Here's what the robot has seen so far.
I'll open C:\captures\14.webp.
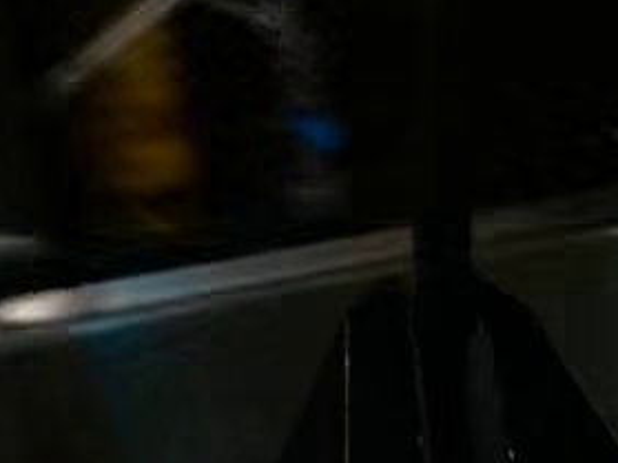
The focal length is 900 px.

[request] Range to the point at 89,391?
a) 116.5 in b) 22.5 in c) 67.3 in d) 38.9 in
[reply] b) 22.5 in
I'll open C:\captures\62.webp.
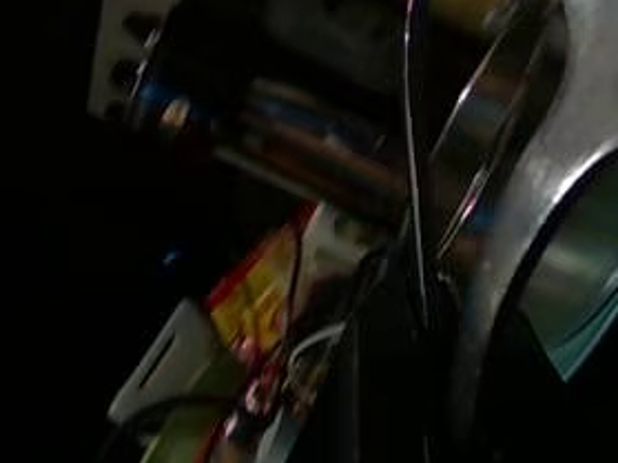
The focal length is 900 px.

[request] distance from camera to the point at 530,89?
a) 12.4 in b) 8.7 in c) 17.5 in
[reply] a) 12.4 in
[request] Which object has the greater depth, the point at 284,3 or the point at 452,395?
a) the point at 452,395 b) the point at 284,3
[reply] b) the point at 284,3
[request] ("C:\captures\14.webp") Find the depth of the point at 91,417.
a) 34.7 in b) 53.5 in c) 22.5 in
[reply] c) 22.5 in
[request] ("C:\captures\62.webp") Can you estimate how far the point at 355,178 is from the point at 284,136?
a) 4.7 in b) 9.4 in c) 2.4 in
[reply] c) 2.4 in
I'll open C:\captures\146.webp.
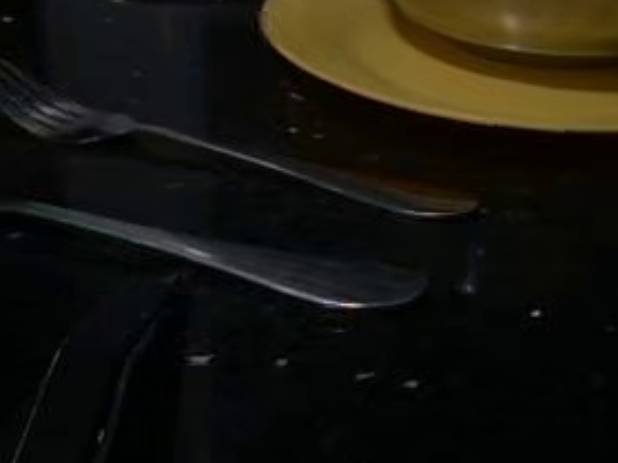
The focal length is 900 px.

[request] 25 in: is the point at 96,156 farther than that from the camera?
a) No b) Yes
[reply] a) No
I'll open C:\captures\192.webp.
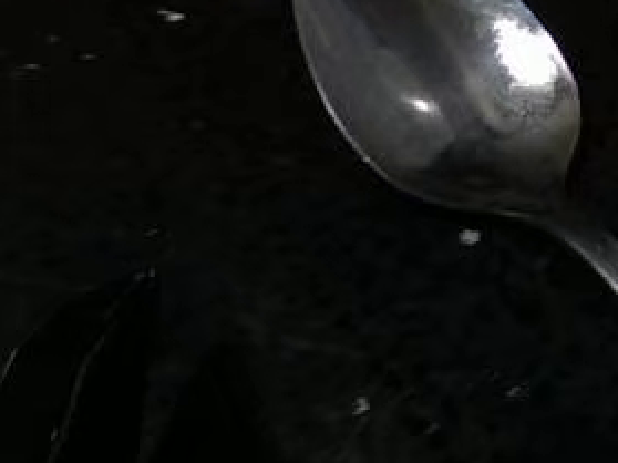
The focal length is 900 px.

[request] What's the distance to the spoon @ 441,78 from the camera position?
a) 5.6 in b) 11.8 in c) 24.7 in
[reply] a) 5.6 in
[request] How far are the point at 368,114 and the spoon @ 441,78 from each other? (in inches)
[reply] 0.5 in
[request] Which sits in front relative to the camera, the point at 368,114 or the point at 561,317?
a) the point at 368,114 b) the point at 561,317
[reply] b) the point at 561,317
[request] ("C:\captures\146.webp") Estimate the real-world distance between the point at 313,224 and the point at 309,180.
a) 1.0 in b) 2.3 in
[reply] a) 1.0 in
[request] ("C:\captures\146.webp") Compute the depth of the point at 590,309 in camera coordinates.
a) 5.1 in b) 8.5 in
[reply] b) 8.5 in
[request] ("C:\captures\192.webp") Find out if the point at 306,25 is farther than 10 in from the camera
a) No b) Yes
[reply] a) No
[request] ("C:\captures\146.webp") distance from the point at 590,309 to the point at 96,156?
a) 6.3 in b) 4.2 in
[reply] a) 6.3 in
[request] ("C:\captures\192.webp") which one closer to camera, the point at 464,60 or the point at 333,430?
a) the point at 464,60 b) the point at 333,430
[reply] b) the point at 333,430
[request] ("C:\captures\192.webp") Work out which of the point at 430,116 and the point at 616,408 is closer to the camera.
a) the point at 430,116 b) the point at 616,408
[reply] b) the point at 616,408
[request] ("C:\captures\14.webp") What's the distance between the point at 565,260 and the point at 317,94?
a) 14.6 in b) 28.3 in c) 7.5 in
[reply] c) 7.5 in
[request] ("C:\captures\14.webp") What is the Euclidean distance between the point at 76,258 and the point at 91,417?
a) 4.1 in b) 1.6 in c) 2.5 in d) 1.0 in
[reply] a) 4.1 in
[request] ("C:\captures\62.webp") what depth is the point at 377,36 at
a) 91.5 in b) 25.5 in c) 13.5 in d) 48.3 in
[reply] b) 25.5 in
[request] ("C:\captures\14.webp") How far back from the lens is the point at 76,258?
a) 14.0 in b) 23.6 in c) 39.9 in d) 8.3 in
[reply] b) 23.6 in
